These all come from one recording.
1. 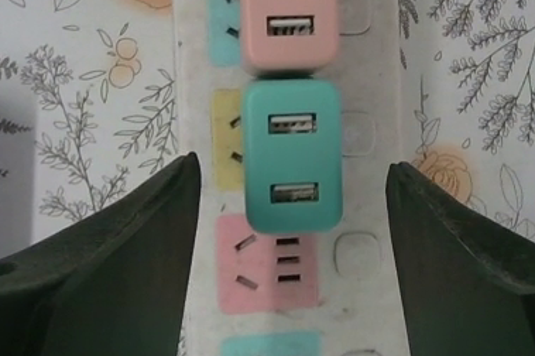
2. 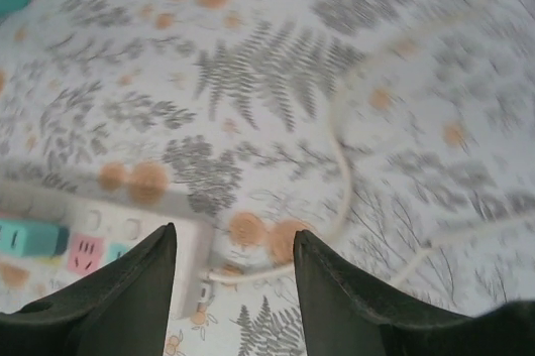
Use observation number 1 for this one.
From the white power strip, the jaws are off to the left as seen in the photo.
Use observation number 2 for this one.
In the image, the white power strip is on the left.
